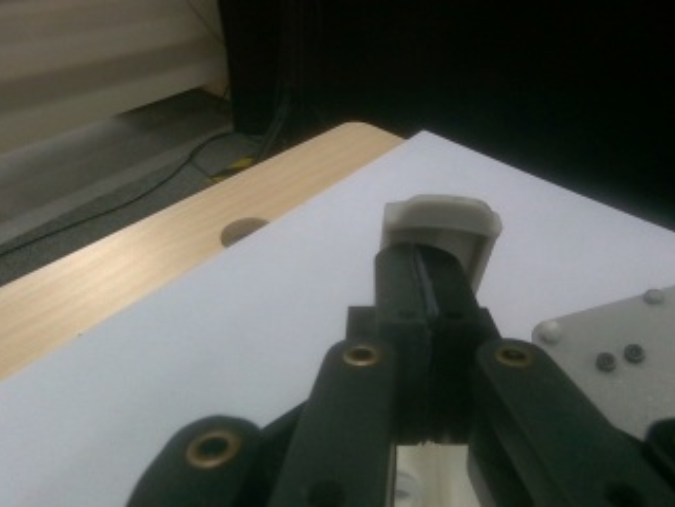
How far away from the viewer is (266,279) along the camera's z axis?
34.3cm

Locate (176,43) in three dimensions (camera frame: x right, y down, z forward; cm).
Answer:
(-53.7, -70.2, 156.1)

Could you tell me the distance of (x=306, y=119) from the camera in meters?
1.407

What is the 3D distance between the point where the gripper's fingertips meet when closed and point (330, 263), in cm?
24.8

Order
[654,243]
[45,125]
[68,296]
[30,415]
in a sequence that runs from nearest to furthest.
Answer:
[30,415] → [68,296] → [654,243] → [45,125]

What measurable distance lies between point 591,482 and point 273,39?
1.484 m

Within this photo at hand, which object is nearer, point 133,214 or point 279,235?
point 279,235

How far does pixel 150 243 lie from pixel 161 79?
1387 millimetres

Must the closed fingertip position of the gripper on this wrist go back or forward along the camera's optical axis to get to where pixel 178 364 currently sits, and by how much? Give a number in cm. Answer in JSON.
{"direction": "forward", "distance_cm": 17.5}

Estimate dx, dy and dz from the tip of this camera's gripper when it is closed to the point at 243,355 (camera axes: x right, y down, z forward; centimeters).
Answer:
(-7.6, 5.7, 18.0)

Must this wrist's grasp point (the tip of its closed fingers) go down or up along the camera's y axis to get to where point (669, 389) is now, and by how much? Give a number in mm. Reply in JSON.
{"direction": "down", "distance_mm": 23}

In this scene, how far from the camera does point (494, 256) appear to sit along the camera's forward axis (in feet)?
1.222

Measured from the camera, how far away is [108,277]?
37.2 centimetres

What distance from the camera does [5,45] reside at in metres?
1.219

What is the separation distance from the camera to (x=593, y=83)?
59.1 cm

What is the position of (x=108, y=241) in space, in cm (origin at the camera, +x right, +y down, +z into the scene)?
(-19.4, -1.0, 40.2)

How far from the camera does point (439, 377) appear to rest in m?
0.081

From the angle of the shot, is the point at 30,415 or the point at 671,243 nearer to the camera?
the point at 30,415

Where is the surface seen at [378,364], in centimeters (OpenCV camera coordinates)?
(0.6, 1.7, 6.9)

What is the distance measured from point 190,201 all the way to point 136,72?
4.229ft

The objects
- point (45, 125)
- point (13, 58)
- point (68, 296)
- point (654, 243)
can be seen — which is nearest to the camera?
point (68, 296)

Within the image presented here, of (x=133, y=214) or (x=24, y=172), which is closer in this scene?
(x=133, y=214)

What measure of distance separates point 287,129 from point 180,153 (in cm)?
52.8

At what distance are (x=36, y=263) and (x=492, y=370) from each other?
1535 millimetres

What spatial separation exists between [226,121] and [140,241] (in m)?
1.706

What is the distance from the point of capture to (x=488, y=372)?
0.221 ft

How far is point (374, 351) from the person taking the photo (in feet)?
0.238
